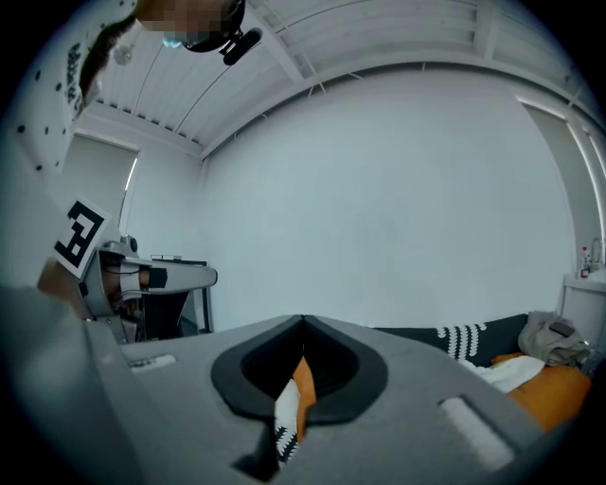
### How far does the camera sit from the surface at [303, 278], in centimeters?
93.3

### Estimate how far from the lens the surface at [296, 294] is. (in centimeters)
94.2

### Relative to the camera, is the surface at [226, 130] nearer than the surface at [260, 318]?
No.

